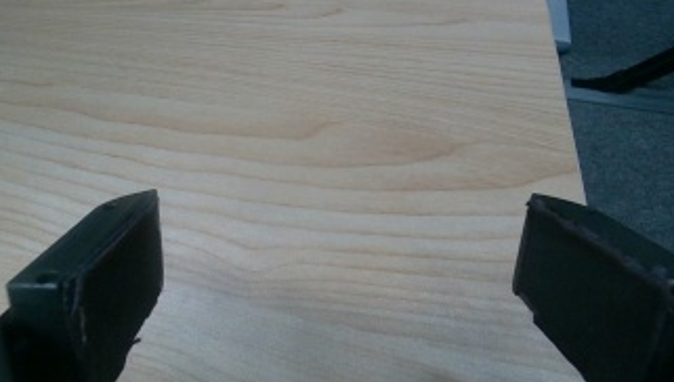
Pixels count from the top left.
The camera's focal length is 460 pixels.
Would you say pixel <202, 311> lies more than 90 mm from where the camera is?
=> yes
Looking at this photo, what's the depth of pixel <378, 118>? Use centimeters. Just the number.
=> 18.9
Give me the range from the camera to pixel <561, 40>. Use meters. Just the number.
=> 1.331
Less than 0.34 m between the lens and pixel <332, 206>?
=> yes
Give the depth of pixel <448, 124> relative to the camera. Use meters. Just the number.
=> 0.187
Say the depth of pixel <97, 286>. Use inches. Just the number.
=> 2.6
